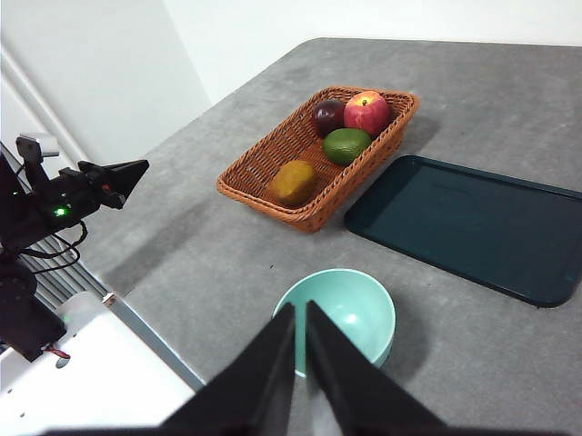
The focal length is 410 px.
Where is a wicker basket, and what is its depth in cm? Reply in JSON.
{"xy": [261, 167], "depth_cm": 64.6}
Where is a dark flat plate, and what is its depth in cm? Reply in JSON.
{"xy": [473, 222], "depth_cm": 48.7}
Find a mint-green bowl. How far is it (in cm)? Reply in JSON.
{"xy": [377, 294], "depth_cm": 39.6}
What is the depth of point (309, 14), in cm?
103.5
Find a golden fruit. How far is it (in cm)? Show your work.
Pixel: (293, 182)
Edge pixels: (278, 170), (309, 194)
Span in the image = √((309 - 278)² + (194 - 170)²) = 39 px
Real span ≈ 5.6 cm
Depth = focal length · real span / span in the image = 410 · 5.6 / 39 = 58.9 cm
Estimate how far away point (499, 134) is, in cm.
58.9
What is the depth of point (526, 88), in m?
0.65
